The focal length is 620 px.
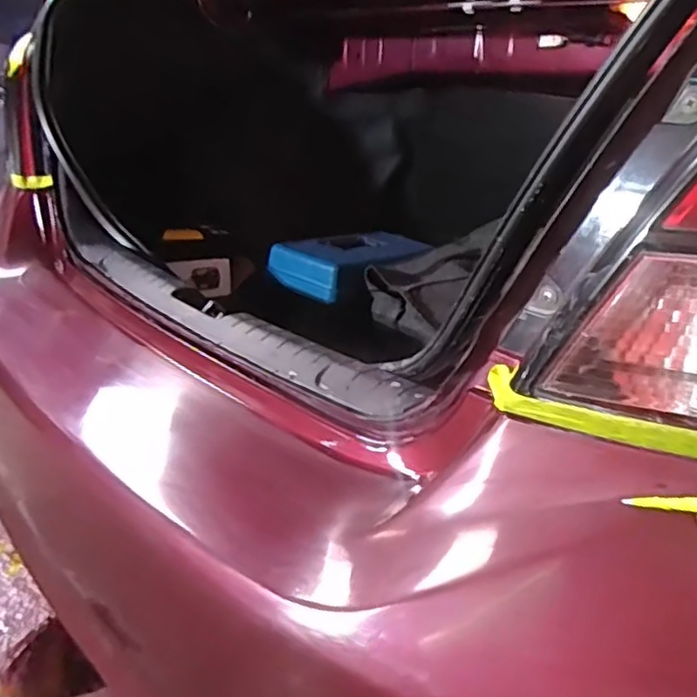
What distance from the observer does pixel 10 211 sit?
960 millimetres

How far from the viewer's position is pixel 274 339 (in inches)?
24.50

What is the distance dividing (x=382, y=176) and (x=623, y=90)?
1234 millimetres

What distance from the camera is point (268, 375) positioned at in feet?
1.951

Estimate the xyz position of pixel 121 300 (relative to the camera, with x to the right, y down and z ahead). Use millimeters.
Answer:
(-279, -60, 780)

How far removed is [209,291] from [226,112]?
0.387 m

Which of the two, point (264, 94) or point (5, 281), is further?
point (264, 94)

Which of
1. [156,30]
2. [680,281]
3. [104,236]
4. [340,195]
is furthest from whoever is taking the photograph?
[340,195]

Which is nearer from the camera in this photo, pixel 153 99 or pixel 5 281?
pixel 5 281

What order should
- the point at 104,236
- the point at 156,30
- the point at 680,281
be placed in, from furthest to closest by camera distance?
1. the point at 156,30
2. the point at 104,236
3. the point at 680,281

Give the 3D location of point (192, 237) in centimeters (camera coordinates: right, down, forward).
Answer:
(-32.0, -22.9, 128.6)

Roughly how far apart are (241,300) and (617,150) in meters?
0.997

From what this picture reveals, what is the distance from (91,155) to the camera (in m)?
1.066

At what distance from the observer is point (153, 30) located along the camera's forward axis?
1.091 metres

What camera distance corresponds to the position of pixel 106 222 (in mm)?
953

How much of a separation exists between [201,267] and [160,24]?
452mm

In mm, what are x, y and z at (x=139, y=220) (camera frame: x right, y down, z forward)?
(-401, -247, 1202)

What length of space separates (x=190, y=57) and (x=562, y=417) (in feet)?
3.677

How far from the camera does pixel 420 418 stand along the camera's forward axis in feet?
1.511

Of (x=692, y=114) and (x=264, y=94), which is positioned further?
(x=264, y=94)

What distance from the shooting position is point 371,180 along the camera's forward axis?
155.1 centimetres

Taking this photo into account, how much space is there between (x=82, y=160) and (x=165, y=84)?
23.2cm

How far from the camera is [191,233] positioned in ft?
4.242
